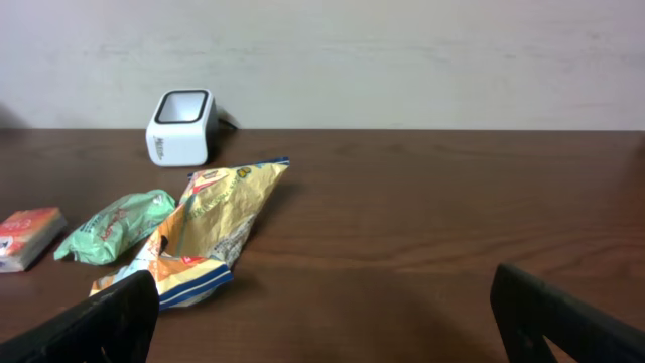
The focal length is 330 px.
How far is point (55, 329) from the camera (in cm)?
6.0
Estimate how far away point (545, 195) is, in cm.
41.0
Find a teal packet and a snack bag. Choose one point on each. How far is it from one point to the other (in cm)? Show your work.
Teal packet: at (124, 223), depth ≈ 33.5 cm
Snack bag: at (214, 242), depth ≈ 33.2 cm
Gap in the image plane ≈ 9.6 cm
Depth gap = 33.5 − 33.2 = 0.3 cm
Distance = √(gap in the image plane² + depth gap²) = √(9.6² + 0.3²) = 9.6 cm
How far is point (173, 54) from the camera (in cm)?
56.2
